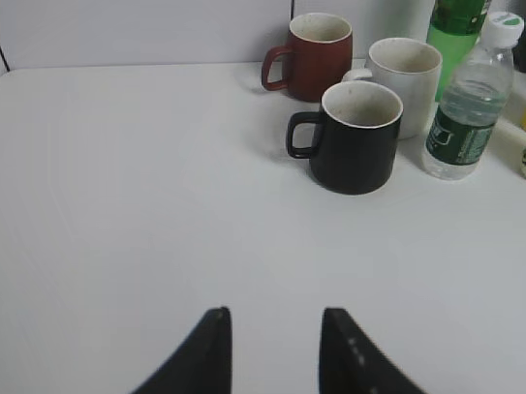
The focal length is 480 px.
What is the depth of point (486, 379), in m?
0.36
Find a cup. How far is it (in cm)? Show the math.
Location: (319, 45)
Endpoints: (279, 46), (349, 66)
Apparent size = sqrt((349 - 279)^2 + (66 - 46)^2) = 73 px
Real size ≈ 9.2 cm
Depth = focal length * real size / apparent size = 480 * 9.2 / 73 = 60.5 cm
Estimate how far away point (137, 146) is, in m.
0.54
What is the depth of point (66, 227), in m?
0.46
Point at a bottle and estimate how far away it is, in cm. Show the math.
Location: (476, 93)
Endpoints: (450, 84), (502, 107)
Apparent size = sqrt((502 - 450)^2 + (107 - 84)^2) = 57 px
Real size ≈ 5.3 cm
Depth = focal length * real size / apparent size = 480 * 5.3 / 57 = 44.6 cm
